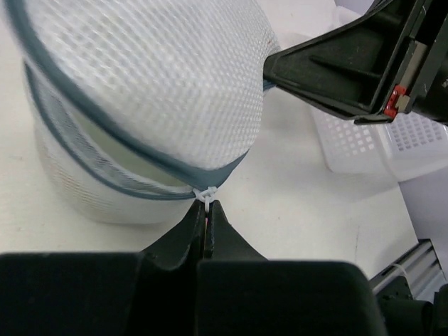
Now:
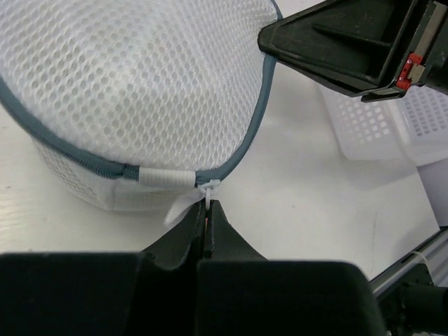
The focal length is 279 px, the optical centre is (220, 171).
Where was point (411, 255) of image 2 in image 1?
[391, 267]
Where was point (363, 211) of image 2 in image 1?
[347, 224]
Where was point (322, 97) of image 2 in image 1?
[310, 109]
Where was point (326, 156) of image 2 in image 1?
[312, 168]
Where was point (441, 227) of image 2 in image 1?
[420, 240]
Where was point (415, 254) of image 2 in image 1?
[395, 267]
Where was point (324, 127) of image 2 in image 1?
[311, 139]
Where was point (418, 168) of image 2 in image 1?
[399, 183]
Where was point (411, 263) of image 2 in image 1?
[391, 276]
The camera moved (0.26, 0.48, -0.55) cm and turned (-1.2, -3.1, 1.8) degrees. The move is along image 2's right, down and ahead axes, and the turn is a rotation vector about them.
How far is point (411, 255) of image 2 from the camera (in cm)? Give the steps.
Match in image 1: (391, 267)
Lens distortion: small
Corrected for the turn = (391, 267) rotated by (1.2, 3.1, -1.8) degrees = (414, 258)
Disparity in x = 414 − 411 = 3 px, too small to triangulate
Depth by eye ≈ 48.4 cm
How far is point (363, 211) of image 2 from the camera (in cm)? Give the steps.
Match in image 1: (347, 224)
Lens distortion: small
Corrected for the turn = (347, 224) rotated by (1.2, 3.1, -1.8) degrees = (367, 215)
Disparity in x = 367 − 363 = 4 px, too small to triangulate
Depth by eye ≈ 44.4 cm
